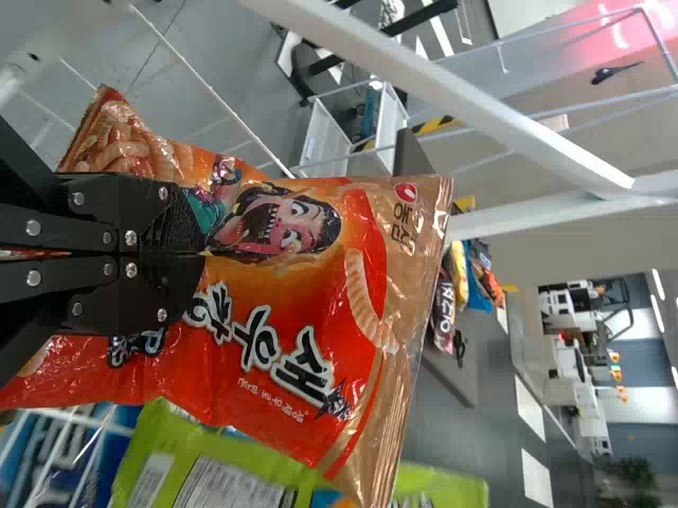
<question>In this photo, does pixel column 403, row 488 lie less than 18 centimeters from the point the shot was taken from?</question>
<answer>No</answer>
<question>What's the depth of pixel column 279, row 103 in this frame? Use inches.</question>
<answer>Looks like 83.2 inches.</answer>
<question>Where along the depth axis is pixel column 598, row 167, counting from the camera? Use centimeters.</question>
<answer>Around 25.3 centimeters.</answer>
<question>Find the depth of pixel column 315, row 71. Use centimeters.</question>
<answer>242.2 centimeters, roughly.</answer>
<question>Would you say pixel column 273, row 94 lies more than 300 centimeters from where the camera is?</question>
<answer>No</answer>
